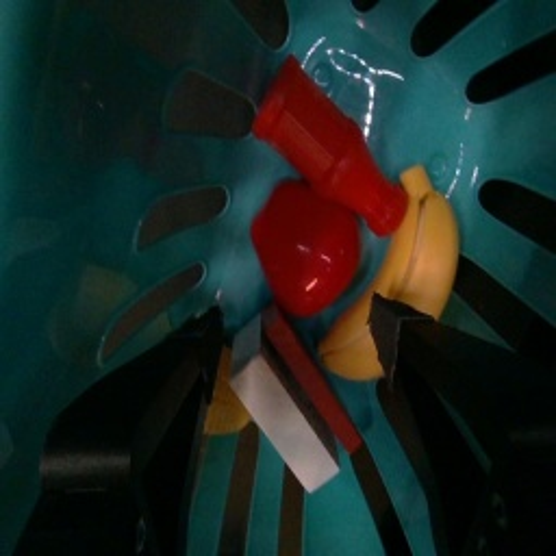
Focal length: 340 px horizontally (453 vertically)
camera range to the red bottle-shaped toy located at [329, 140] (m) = 0.138
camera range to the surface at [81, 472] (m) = 0.070
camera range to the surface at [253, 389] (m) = 0.168
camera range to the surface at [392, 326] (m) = 0.124
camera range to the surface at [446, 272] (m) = 0.162
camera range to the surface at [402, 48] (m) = 0.154
